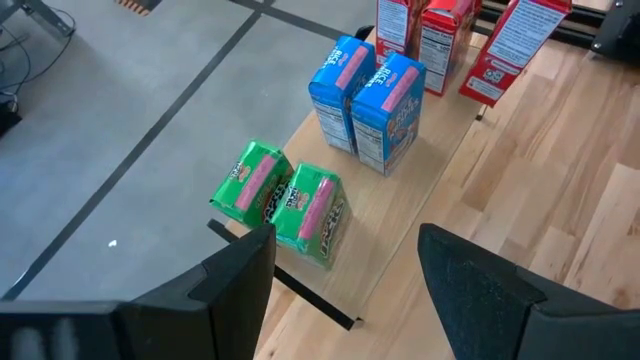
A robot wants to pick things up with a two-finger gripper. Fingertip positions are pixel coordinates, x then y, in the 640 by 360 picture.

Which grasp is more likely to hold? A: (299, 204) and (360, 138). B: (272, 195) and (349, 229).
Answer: B

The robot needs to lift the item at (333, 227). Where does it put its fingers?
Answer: [[262, 211], [355, 223]]

